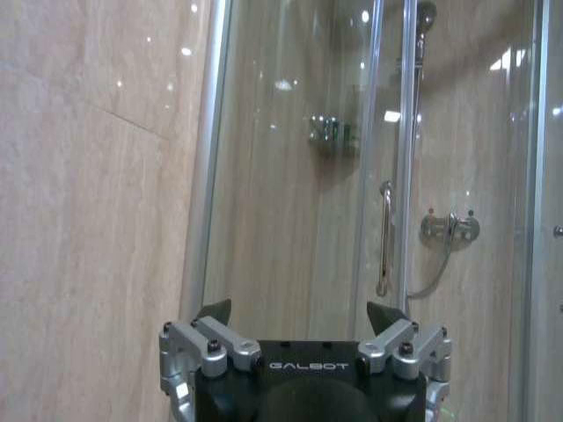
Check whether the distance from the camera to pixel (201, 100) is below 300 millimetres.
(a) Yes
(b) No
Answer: b
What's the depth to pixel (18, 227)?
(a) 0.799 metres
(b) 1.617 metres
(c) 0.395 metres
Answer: c
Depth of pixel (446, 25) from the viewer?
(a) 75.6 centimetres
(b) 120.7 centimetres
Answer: b
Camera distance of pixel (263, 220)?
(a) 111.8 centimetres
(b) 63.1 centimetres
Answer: b
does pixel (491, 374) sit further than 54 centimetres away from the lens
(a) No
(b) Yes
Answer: b
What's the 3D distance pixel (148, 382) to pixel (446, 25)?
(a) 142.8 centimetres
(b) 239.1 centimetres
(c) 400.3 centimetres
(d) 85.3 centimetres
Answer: a
